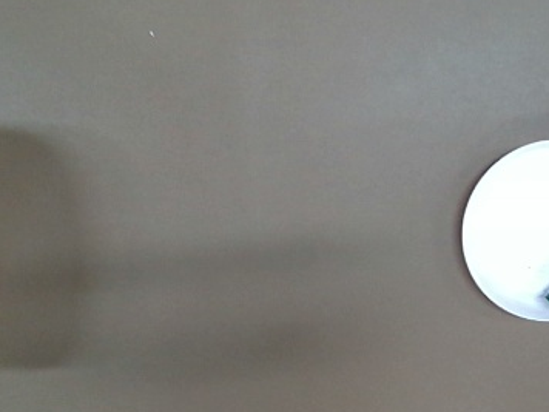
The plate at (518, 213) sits 583 mm from the camera.
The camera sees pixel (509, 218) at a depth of 584 mm.
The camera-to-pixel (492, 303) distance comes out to 599 mm.
